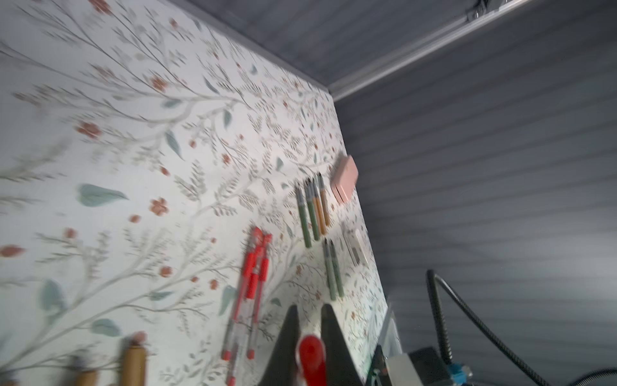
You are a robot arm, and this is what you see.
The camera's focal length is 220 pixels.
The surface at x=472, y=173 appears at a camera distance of 62.0 centimeters.
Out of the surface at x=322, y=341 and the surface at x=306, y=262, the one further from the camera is the surface at x=306, y=262.
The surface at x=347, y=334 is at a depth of 47.9 centimeters.
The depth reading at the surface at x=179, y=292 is 21.8 centimeters.
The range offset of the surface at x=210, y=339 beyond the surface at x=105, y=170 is 4.4 centimeters.
